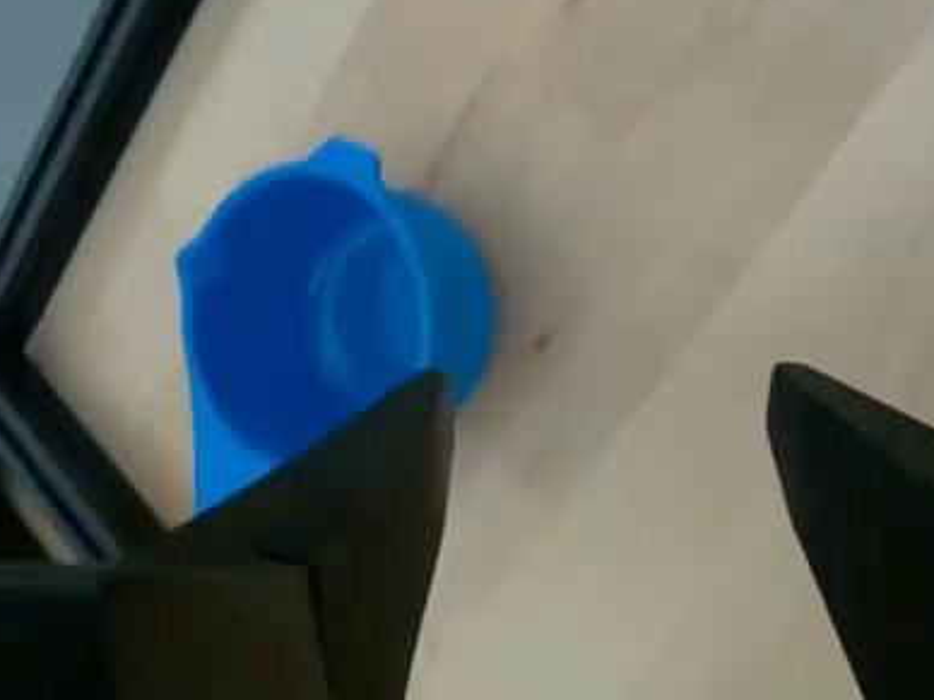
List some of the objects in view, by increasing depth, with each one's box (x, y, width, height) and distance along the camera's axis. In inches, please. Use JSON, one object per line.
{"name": "blue plastic handle", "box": [303, 137, 85, 65], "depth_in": 7.6}
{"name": "blue measuring cup", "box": [176, 137, 317, 373], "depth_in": 9.5}

